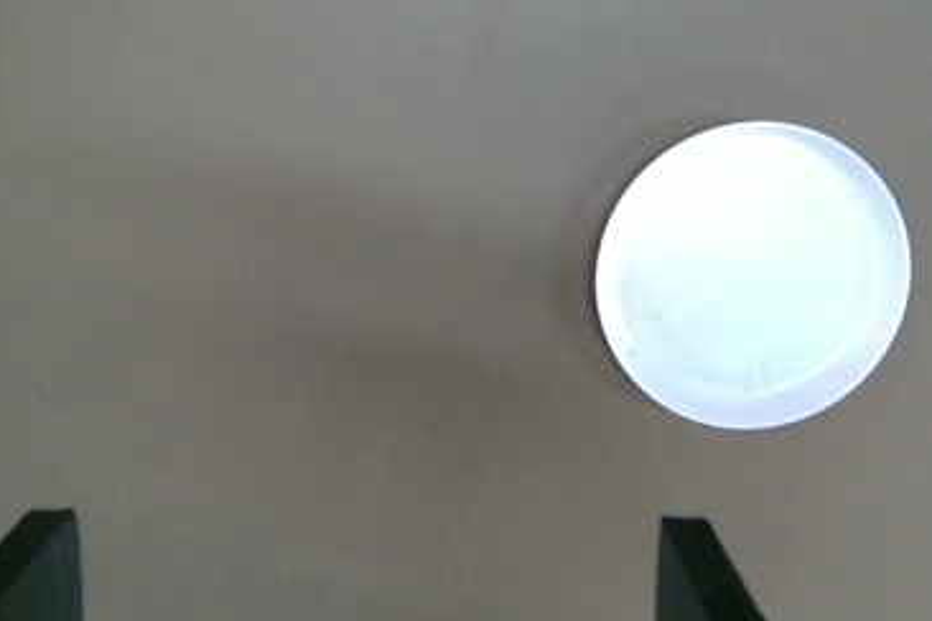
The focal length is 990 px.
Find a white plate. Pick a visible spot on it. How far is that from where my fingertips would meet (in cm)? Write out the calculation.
Where the fingertips would meet: at (379, 540), depth ≈ 16.4 cm
White plate: at (752, 273), depth ≈ 59.1 cm
Ahead = object depth − fingertip depth = 59.1 − 16.4 = 42.7 cm
Right of the fingertips ≈ 19.6 cm
Down from the fingertips ≈ -0.5 cm
Straight-line distance = √(ahead² + right² + down²) = √(42.7² + 19.6² + (-0.5)²) = 47.0 cm
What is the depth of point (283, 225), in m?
0.59
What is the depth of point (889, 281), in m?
0.58
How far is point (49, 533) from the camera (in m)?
0.14
